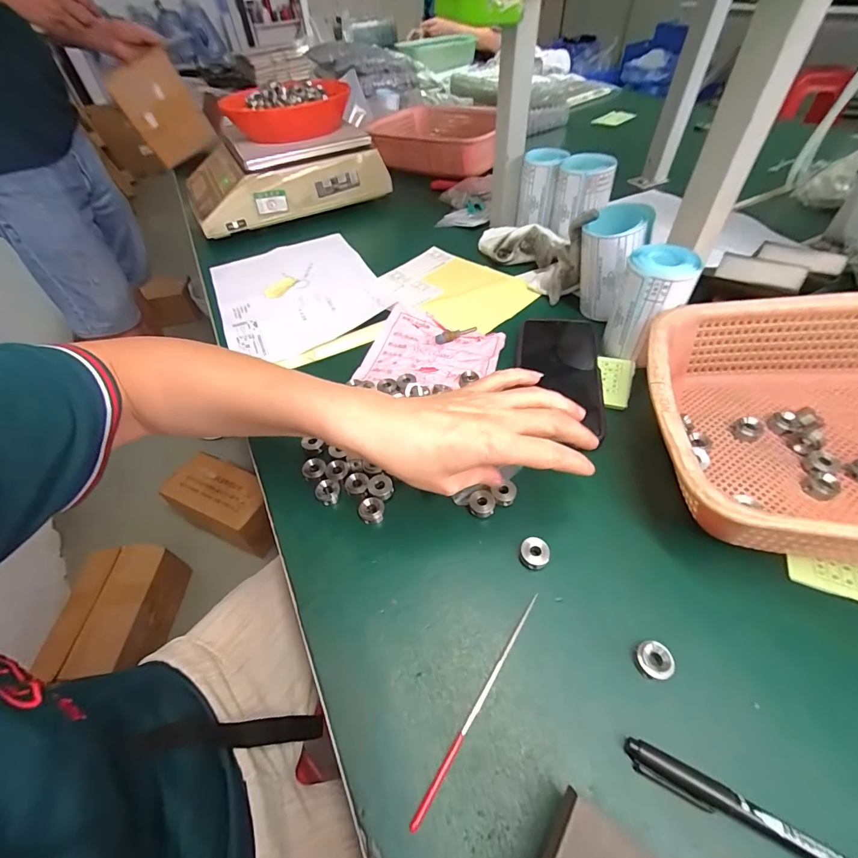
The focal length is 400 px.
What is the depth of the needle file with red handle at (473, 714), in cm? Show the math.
Endpoints: (534, 595), (410, 832)
Physical span ≈ 15.5 cm
Span in pixels = √((534 − 410)² + (832 − 595)²) = 267 px
Distance = focal length × physical span / span in pixels = 400 × 15.5 / 267 = 23.2 cm
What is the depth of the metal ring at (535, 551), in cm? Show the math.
Endpoints: (534, 536), (534, 570)
Physical span ≈ 2.4 cm
Span in pixels = 570 − 536 = 34 px
Distance = focal length × physical span / span in pixels = 400 × 2.4 / 34 = 28.2 cm
